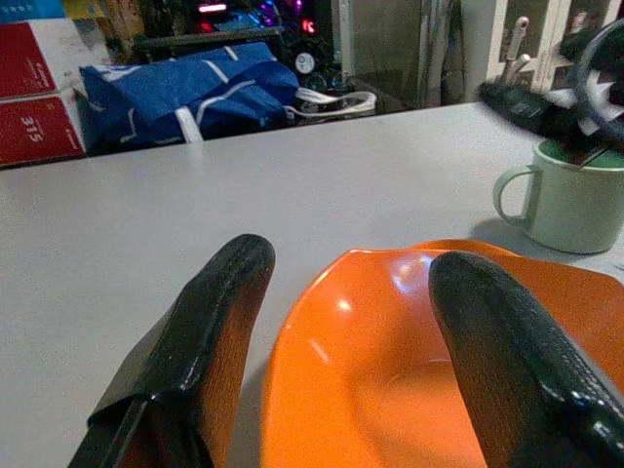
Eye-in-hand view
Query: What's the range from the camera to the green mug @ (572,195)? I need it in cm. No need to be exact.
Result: 31 centimeters
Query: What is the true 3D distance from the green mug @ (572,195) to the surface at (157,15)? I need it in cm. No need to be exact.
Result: 119 centimeters
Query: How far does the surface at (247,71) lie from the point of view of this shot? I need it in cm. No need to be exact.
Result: 71 centimeters
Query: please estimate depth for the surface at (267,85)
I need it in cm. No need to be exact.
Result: 74 centimeters
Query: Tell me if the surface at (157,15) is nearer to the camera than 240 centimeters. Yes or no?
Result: yes
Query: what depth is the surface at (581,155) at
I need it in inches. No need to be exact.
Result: 11 inches
